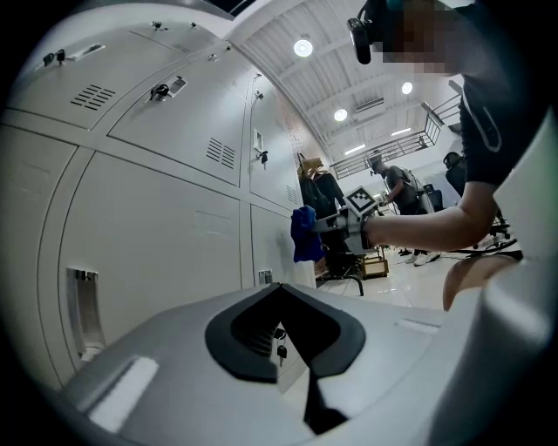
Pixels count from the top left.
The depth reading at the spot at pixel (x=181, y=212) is 7 inches.
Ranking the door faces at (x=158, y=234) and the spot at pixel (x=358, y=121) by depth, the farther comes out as the spot at pixel (x=358, y=121).
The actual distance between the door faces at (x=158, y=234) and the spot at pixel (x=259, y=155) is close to 13 inches.
